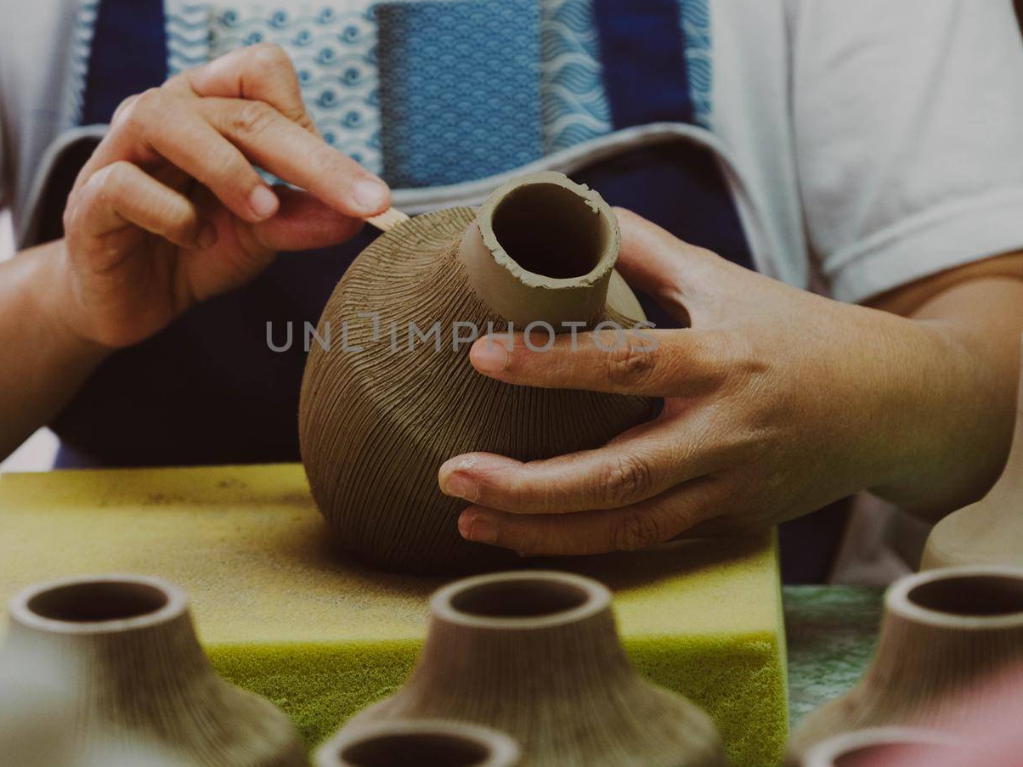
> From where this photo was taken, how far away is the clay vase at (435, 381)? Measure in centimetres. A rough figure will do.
62 centimetres
